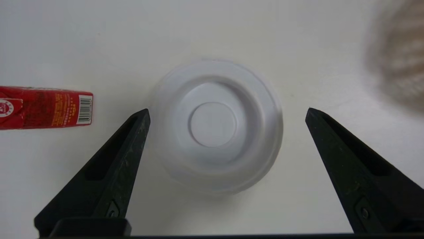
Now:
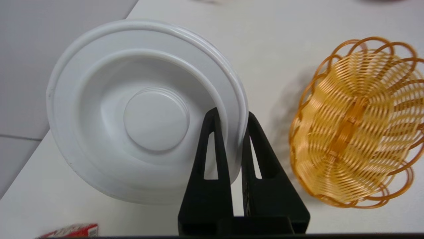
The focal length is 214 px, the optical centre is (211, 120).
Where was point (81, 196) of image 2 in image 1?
[70, 53]
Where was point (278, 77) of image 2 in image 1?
out of view
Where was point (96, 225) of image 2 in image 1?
[91, 95]
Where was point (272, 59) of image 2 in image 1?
out of view
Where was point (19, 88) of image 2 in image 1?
out of view
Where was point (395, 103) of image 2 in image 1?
out of view
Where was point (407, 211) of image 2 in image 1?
out of view
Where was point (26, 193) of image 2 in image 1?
out of view
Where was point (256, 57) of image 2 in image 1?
out of view
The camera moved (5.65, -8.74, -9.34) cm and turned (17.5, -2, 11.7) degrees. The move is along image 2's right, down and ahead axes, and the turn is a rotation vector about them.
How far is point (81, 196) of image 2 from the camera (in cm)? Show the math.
In image 1: (70, 53)
Lens distortion: small
Without the rotation = (70, 53) rotated by (-17.5, 2, -11.7) degrees = (80, 148)
Shift in y = 148 - 196 = -48 px
Pixels from centre = 148 - 120 = 28 px
Depth = (focal length * move down - pixels from centre * move ahead) / shift = (214 * (-8.74) - 28 * (-9.34)) / (-48) = (-1870.36 - (-261.52)) / (-48) = -1608.84 / (-48) = 33.5 cm
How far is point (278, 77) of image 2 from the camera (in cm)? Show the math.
In image 1: out of view, so can't triangulate
Estimated depth ≈ 29.6 cm
